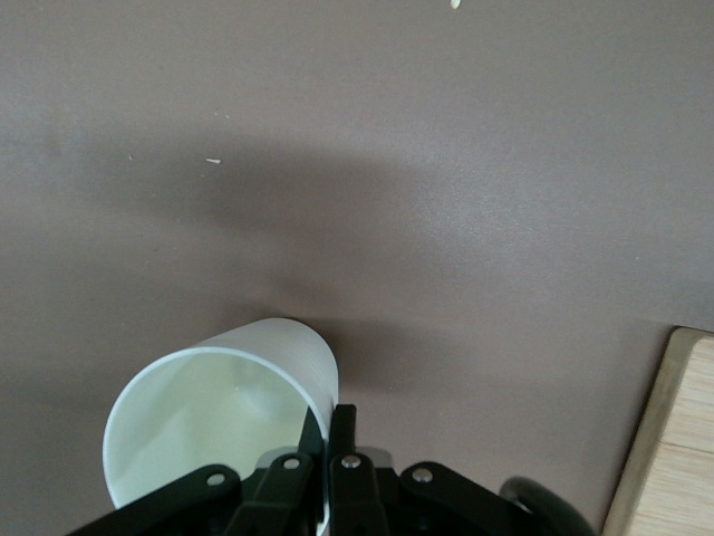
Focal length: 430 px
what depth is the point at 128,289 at 205mm
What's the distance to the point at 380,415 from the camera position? 212mm
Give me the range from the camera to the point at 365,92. 189mm
